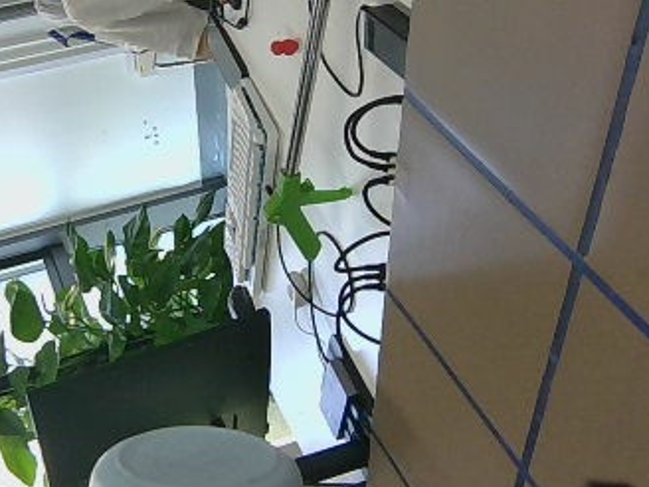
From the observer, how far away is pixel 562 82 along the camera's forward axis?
2.011ft

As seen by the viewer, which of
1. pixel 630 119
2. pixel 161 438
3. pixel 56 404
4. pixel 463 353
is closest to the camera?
pixel 161 438

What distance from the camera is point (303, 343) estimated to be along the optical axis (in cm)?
153.2

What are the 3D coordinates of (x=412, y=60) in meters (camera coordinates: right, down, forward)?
(0.074, -0.155, 0.782)

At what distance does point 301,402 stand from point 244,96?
55.0 cm

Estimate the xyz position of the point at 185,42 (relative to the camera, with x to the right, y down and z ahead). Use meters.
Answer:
(-0.275, -0.398, 1.785)

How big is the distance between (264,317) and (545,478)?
0.476 meters

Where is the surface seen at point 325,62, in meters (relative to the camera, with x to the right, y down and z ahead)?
(0.002, -0.224, 1.135)

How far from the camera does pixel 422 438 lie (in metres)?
1.001

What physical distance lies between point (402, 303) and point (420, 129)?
8.32 inches

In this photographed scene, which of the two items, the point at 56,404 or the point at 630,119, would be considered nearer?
the point at 630,119

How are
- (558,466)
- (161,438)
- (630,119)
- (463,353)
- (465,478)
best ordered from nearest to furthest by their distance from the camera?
1. (161,438)
2. (630,119)
3. (558,466)
4. (463,353)
5. (465,478)

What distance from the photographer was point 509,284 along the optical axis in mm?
747

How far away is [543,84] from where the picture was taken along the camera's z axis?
63.3cm

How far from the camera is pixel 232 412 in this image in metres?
1.276

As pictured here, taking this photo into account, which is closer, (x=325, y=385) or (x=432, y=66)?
(x=432, y=66)

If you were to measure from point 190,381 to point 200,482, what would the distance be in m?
0.964

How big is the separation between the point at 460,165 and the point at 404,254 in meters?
0.165

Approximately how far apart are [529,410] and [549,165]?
22.6 cm

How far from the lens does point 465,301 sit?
82.4cm

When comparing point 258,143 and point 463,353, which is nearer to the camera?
point 463,353

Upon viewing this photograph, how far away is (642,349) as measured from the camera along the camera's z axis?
2.042 feet

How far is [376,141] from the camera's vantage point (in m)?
1.023
